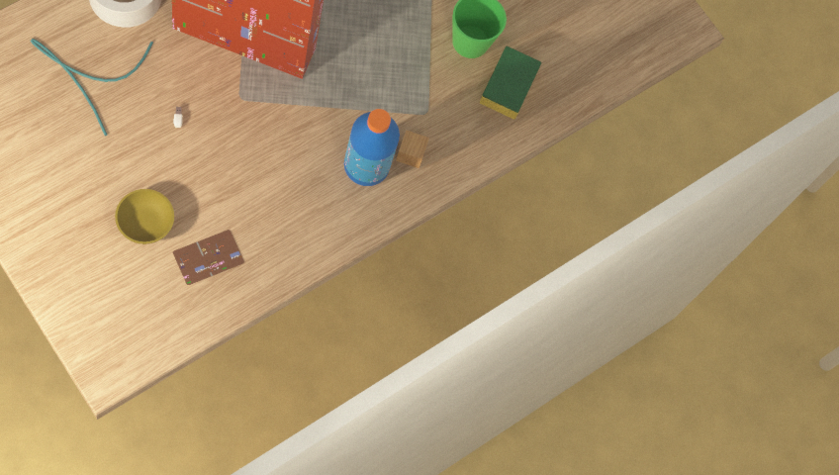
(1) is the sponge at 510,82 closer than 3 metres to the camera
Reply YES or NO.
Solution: YES
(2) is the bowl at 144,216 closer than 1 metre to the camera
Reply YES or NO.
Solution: NO
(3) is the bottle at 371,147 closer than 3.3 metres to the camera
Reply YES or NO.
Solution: YES
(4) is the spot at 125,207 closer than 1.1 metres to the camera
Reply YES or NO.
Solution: NO
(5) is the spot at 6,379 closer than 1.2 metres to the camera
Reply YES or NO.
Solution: NO
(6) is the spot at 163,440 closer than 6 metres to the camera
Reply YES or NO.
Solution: YES
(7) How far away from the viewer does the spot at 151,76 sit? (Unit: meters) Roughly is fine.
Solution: 2.3
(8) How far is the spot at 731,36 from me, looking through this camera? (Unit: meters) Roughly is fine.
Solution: 3.4
